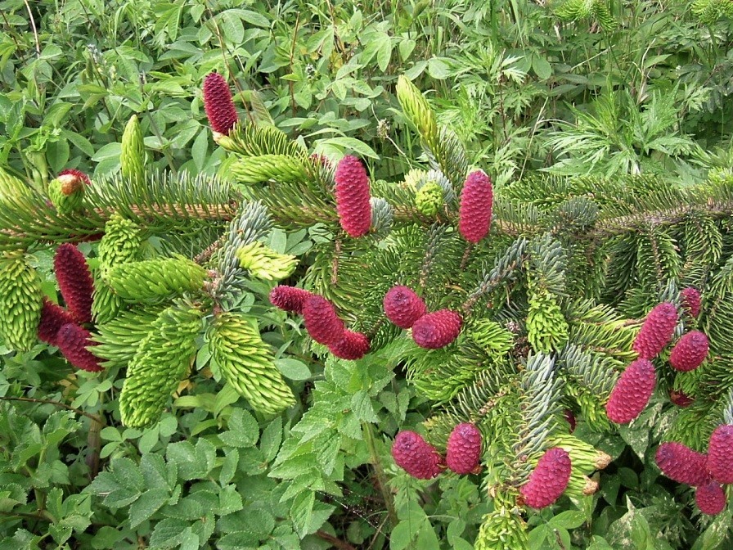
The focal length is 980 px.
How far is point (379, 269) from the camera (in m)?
0.47
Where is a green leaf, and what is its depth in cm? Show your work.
Location: (303, 512)
Edge pixels: (299, 536), (306, 492)
Size in the image = sqrt((306 - 299)^2 + (536 - 492)^2) = 45 px
Physical size ≈ 2.9 cm
Depth = focal length * physical size / size in the image = 980 * 2.9 / 45 = 63.2 cm
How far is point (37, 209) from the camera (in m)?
0.41
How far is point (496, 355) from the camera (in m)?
0.44
